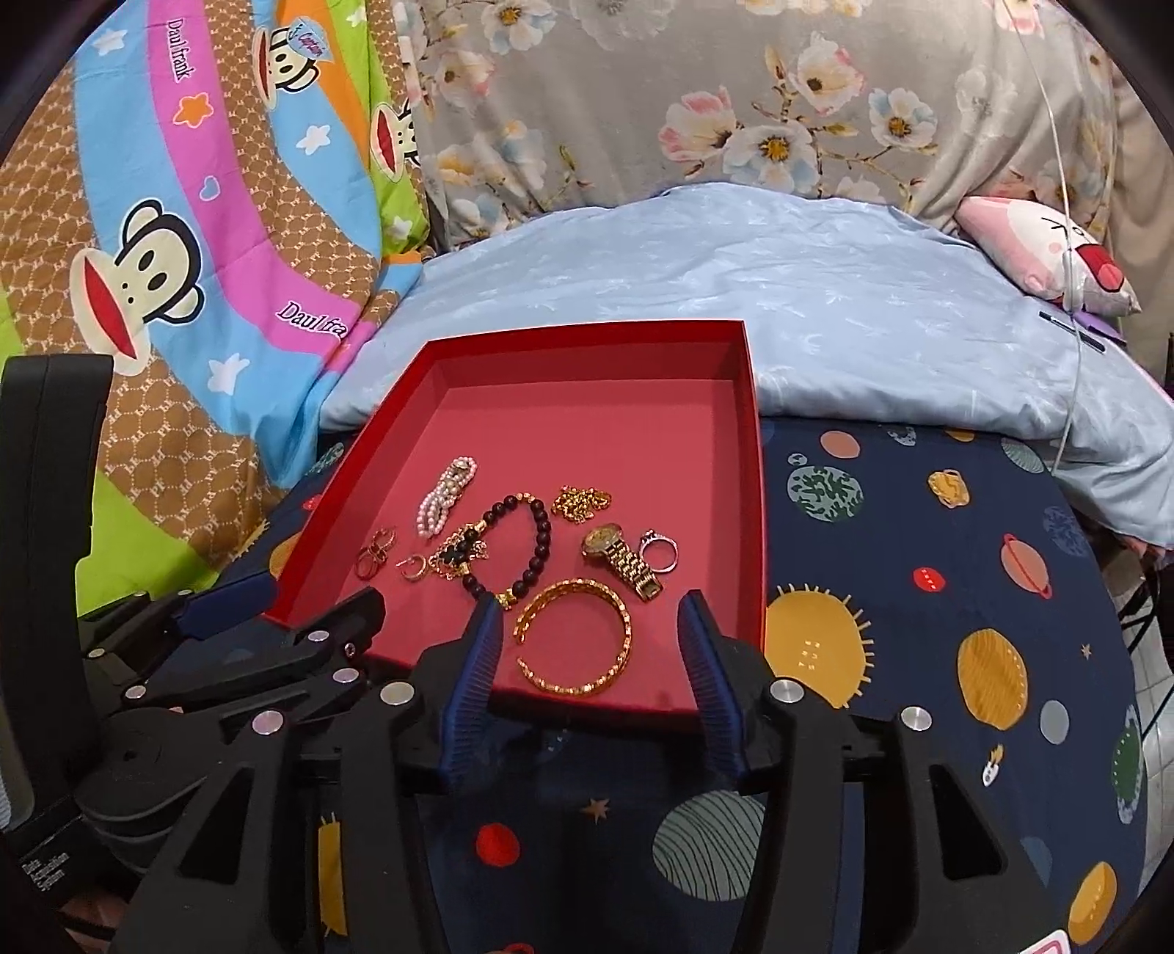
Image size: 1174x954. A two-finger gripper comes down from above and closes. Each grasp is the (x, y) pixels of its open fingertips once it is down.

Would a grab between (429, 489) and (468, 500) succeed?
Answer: Yes

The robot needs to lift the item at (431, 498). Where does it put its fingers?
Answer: [[415, 495], [481, 506]]

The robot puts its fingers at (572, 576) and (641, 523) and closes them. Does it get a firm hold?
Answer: Yes

